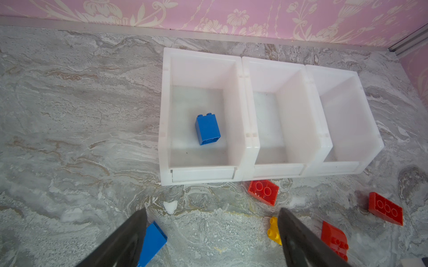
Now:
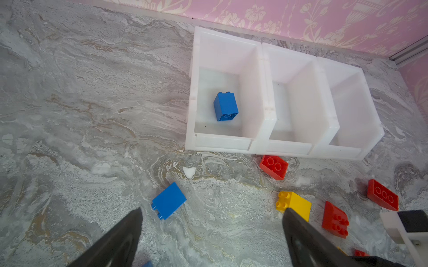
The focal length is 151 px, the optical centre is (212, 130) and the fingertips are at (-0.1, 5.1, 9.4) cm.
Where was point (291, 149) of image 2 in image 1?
[281, 171]
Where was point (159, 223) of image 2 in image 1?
out of view
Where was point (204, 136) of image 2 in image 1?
[181, 171]
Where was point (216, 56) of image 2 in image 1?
[193, 75]
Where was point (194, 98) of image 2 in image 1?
[163, 134]
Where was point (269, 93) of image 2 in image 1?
[251, 116]
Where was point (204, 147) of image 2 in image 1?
[182, 181]
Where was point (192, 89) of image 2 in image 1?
[161, 124]
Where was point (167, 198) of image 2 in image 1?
[146, 241]
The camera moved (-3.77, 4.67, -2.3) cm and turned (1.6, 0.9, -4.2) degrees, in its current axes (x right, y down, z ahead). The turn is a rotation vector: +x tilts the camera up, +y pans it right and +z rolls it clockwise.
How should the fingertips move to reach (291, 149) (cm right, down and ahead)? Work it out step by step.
In image 1: (281, 171)
Lens distortion: small
With the camera's turn undone = (281, 171) rotated by (-1.6, -0.9, 4.2) degrees = (275, 180)
Shift in y = 180 − 149 = 31 px
Pixels from centre = 180 − 130 = 50 px
Depth = (focal length × move down − pixels from centre × move ahead) ÷ shift = (151 × 4.67 − 50 × (-2.3)) ÷ 31 = (705.17 − (-115)) ÷ 31 = 820.17 ÷ 31 = 26.5 cm
Right of the camera ≈ 14.0 cm
Down from the camera ≈ 3.0 cm
From the fingertips = (right, down, depth) − fingertips = (14.0, 3.0, 26.5) − (-0.1, 5.1, 9.4) = (14.1, -2.1, 17.1) cm
Would the fingertips close on that exact spot? no
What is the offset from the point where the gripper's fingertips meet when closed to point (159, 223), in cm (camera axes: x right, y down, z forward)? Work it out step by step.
In image 1: out of view, so can't triangulate
Depth by eye ≈ 22.0 cm
Right of the camera ≈ -7.7 cm
Down from the camera ≈ 12.7 cm
From the fingertips = (right, down, depth) − fingertips = (-7.7, 12.7, 22.0) − (-0.1, 5.1, 9.4) = (-7.6, 7.6, 12.6) cm
Would the fingertips close on that exact spot? no
